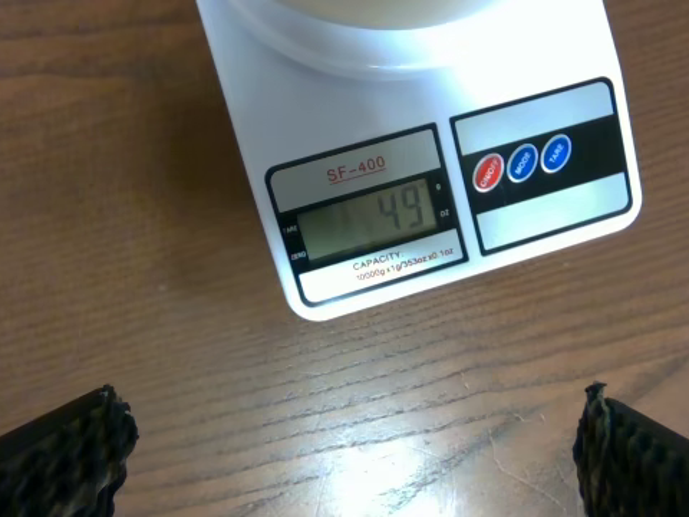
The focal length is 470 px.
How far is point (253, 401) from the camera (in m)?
0.19
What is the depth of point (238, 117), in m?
0.17
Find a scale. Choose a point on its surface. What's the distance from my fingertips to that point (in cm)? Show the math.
Where the fingertips would meet: pixel (353, 424), depth ≈ 9.5 cm
Scale: pixel (435, 137), depth ≈ 17.6 cm
Ahead = object depth - fingertip depth = 17.6 - 9.5 = 8.1 cm
Right of the fingertips ≈ 3.0 cm
Down from the fingertips ≈ -8.0 cm
Distance = sqrt(ahead^2 + right^2 + down^2) = sqrt(8.1^2 + 3.0^2 + (-8.0)^2) = 11.8 cm
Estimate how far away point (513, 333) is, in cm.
20.1
